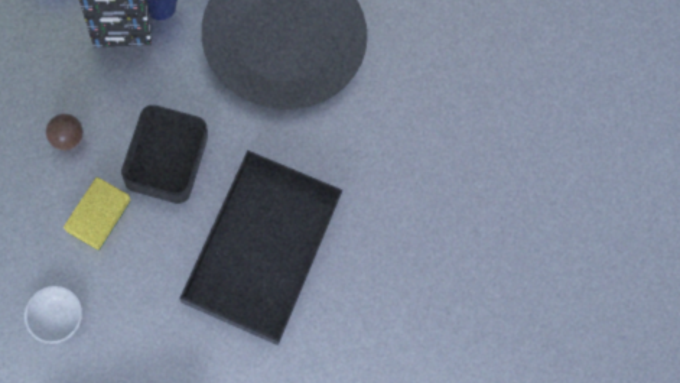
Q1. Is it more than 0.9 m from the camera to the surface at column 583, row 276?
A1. yes

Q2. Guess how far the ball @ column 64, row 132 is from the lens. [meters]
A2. I'd say 1.28 m.

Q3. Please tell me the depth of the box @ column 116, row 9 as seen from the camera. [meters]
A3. 1.27 m from the camera.

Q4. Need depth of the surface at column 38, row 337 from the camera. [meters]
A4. Maybe 1.23 m.

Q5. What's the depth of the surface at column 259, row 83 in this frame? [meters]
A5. 1.39 m.

